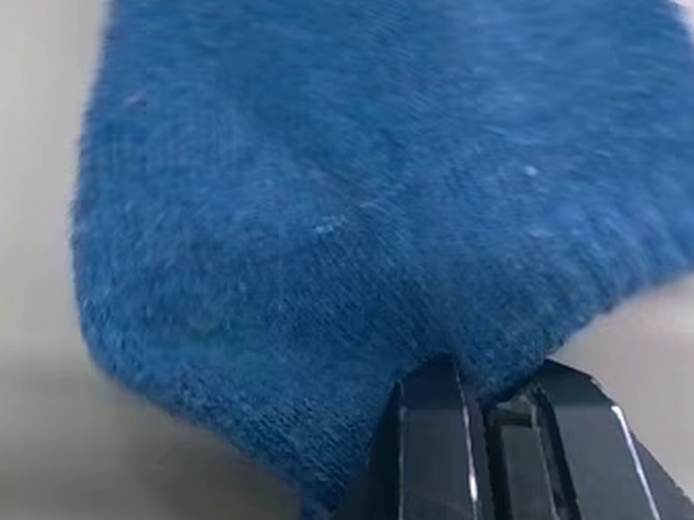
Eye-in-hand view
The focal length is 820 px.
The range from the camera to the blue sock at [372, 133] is 102 mm.
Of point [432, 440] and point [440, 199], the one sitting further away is point [440, 199].
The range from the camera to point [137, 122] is 97 mm.
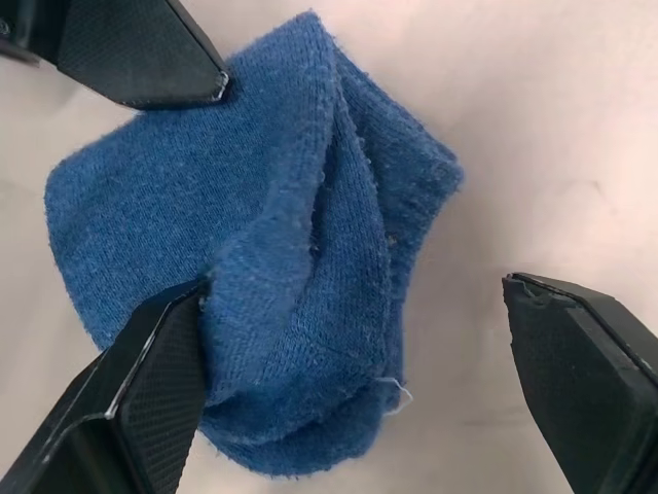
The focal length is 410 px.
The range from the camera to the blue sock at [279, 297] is 83 mm.
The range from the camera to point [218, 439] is 95 mm.
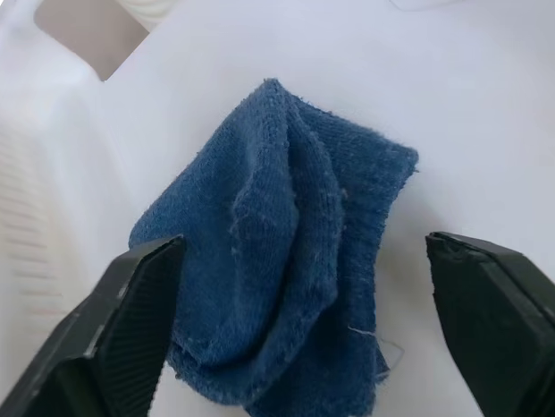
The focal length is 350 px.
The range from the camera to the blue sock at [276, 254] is 94 mm.
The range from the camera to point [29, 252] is 178 mm.
